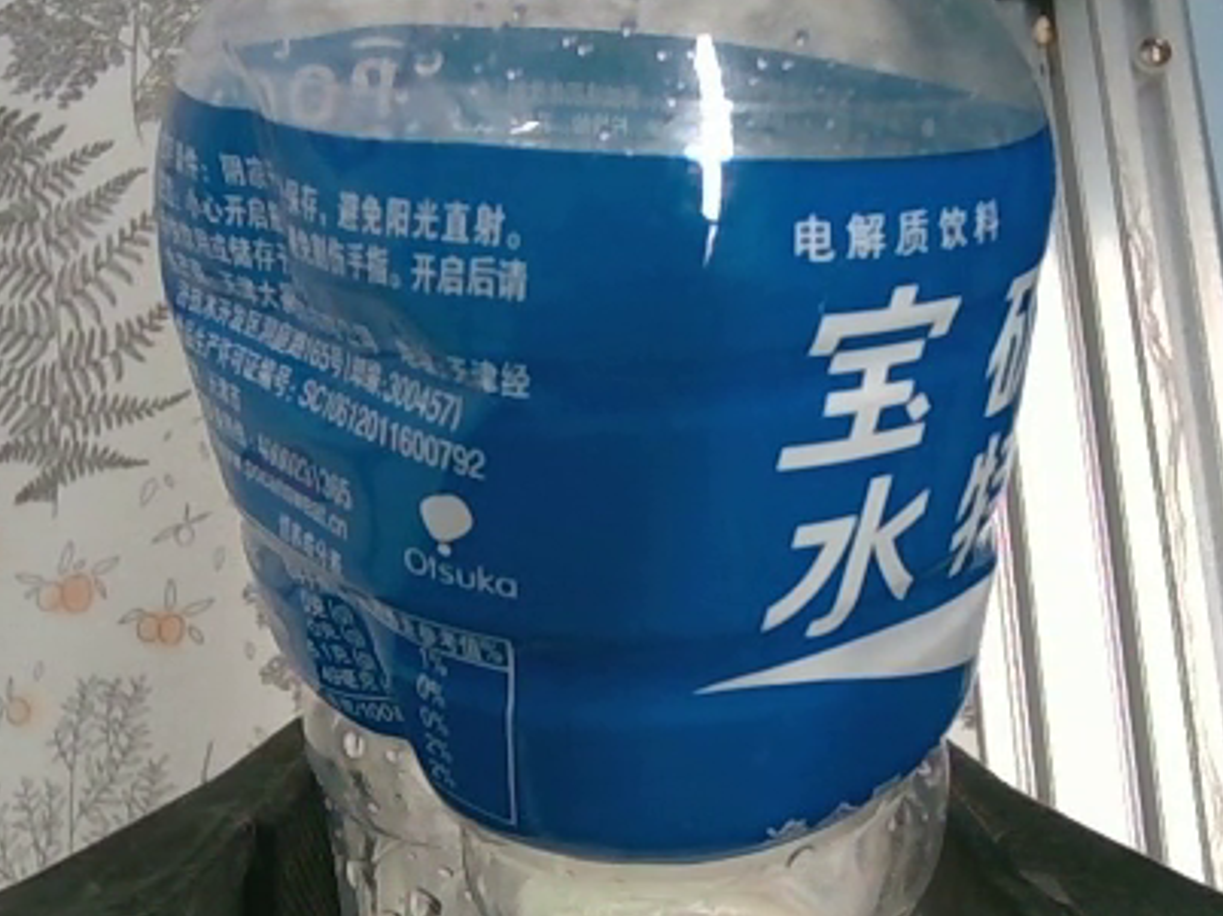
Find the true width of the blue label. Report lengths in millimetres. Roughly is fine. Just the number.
50

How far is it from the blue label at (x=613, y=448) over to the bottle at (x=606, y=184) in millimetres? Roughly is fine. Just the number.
13

